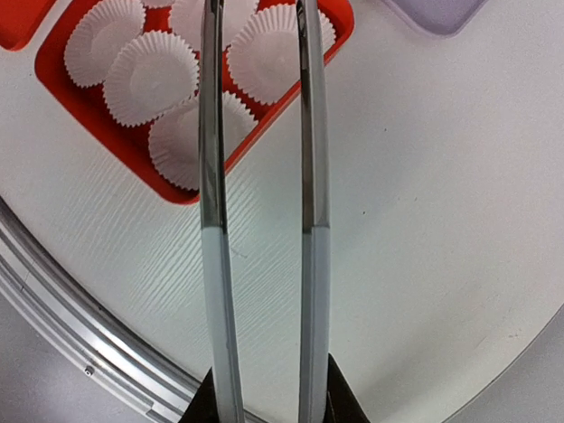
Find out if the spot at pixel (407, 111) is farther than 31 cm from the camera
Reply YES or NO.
NO
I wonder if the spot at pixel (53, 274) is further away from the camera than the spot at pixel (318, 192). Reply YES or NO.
YES
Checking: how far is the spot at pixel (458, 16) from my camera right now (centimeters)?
21.7 cm
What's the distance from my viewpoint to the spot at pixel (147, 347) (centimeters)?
28.7 cm
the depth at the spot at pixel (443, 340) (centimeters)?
29.6 cm
